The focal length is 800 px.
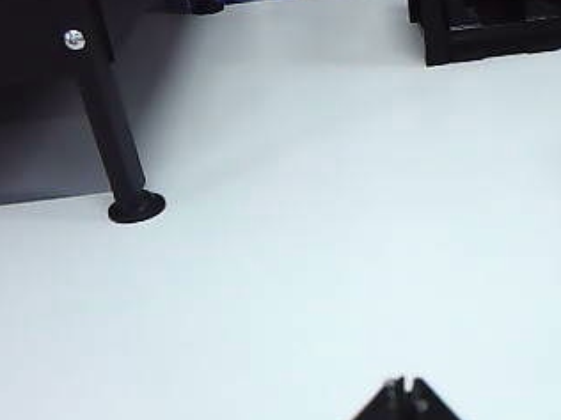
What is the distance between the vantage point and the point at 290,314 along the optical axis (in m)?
0.33

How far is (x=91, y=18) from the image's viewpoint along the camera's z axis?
1.230 feet

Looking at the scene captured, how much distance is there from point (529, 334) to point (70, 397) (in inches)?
6.78

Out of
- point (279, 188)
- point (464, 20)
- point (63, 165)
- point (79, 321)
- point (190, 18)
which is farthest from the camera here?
point (190, 18)

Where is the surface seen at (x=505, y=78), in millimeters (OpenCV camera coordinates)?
(147, -87, 518)

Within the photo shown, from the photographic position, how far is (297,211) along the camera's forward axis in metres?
0.41

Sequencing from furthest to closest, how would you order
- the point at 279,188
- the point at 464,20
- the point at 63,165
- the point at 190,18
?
the point at 190,18 → the point at 464,20 → the point at 63,165 → the point at 279,188

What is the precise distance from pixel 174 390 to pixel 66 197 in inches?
7.36

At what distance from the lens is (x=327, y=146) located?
46.8 cm

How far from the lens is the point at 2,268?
0.40 metres

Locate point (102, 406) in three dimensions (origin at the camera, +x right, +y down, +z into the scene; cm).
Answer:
(-6.3, 7.1, 30.2)

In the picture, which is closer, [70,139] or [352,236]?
[352,236]

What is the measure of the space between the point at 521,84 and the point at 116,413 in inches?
13.17

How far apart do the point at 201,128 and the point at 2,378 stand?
0.23 m

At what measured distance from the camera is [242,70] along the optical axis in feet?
1.97

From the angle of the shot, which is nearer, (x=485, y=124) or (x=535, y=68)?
(x=485, y=124)

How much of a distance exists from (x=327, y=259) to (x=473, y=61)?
253mm

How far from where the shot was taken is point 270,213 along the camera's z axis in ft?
1.34

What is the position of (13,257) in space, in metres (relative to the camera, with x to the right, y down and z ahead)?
(-0.125, 0.023, 0.409)

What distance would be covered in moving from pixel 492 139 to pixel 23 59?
240mm

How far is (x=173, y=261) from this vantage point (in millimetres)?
383

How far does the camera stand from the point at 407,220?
0.38m

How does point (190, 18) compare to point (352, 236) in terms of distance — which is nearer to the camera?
point (352, 236)
